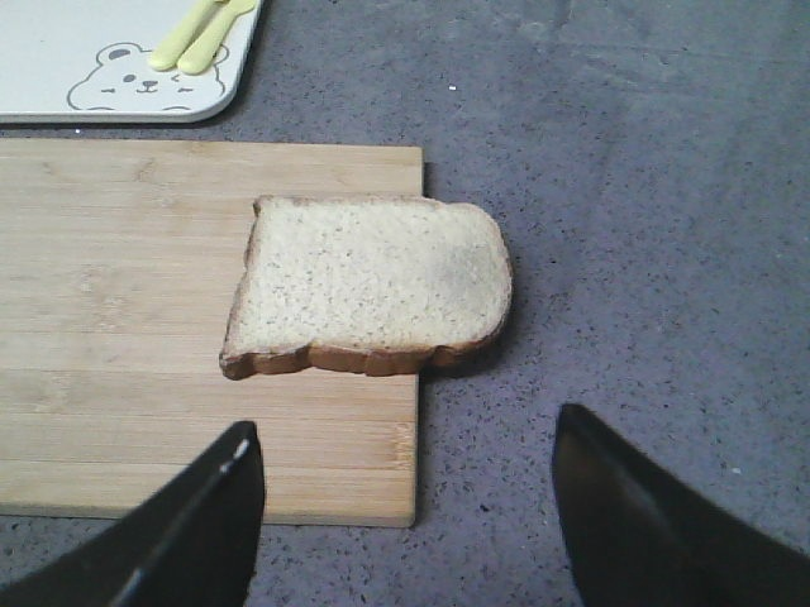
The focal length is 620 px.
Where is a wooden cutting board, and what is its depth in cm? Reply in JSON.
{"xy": [152, 318], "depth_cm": 32.1}
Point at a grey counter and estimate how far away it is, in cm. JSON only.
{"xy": [633, 189], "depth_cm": 40.0}
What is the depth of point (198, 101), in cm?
45.7
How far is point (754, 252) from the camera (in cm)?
36.5
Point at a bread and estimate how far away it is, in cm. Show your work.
Pixel: (366, 283)
Endpoints: (237, 287), (513, 287)
Size in pixels = 513 - 237 = 276 px
Actual size ≈ 13.7 cm
Distance = focal length · actual size / size in pixels = 620 · 13.7 / 276 = 30.8 cm
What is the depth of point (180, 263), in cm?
34.3
